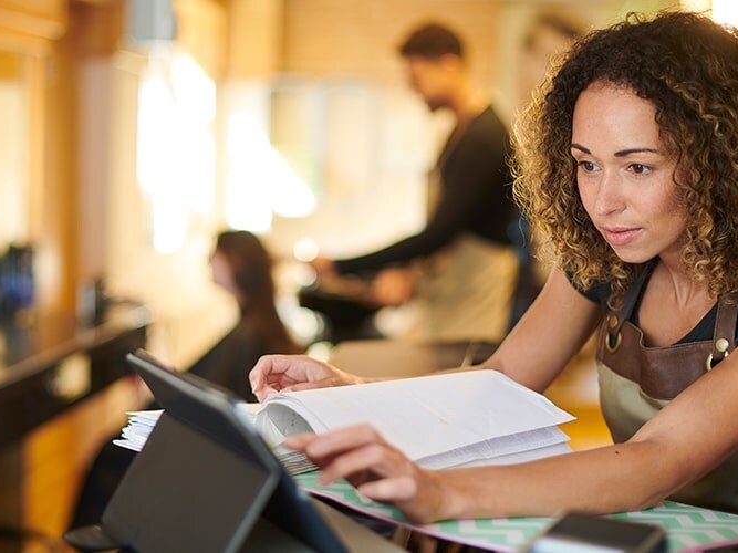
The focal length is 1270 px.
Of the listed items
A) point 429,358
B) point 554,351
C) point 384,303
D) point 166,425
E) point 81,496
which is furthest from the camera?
point 384,303

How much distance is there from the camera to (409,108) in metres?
8.03

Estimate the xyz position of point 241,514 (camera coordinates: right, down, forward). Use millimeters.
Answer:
(-98, 183, 975)

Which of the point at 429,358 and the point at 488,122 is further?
the point at 488,122

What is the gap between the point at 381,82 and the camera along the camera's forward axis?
806cm

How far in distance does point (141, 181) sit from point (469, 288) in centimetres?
200

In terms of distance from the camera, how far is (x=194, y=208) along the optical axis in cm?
668

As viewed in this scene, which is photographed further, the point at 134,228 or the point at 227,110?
the point at 227,110

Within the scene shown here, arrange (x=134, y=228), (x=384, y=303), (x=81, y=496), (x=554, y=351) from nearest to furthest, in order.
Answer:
(x=554, y=351)
(x=81, y=496)
(x=384, y=303)
(x=134, y=228)

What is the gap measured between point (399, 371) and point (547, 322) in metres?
0.84

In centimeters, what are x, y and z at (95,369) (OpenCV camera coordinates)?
(-84, 29, 389)

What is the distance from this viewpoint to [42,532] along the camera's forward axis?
4137mm

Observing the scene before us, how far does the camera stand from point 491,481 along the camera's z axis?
1.12 m

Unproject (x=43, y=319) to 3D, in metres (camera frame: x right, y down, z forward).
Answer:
(-1.10, 0.14, 4.29)

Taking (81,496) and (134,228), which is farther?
(134,228)

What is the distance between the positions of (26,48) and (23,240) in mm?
653

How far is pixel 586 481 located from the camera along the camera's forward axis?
116 cm

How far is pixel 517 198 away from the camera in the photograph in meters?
1.80

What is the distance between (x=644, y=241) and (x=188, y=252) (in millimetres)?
5324

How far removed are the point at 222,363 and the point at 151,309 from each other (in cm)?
172

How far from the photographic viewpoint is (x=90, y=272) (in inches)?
188

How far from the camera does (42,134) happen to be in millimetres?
4437

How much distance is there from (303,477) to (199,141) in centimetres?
560
